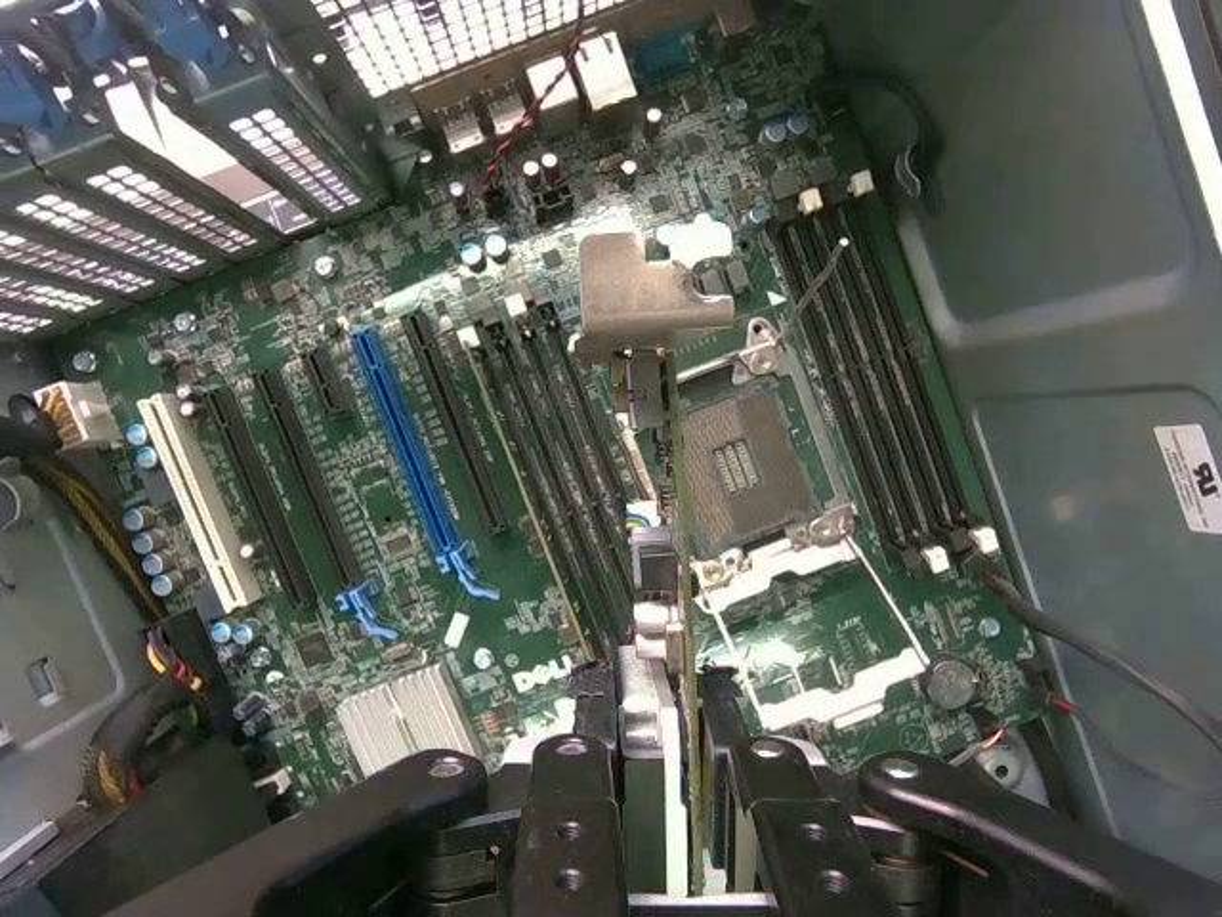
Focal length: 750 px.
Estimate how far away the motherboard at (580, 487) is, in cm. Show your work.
Real size: about 30.4 cm
Endpoints: (214, 638), (931, 344)
Size in the image = sqrt((931 - 214)^2 + (638 - 344)^2) = 775 px
Distance from the camera = focal length * real size / size in the image = 750 * 30.4 / 775 = 29.4 cm
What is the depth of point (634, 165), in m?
0.280
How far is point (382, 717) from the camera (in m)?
0.291
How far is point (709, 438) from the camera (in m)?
0.294
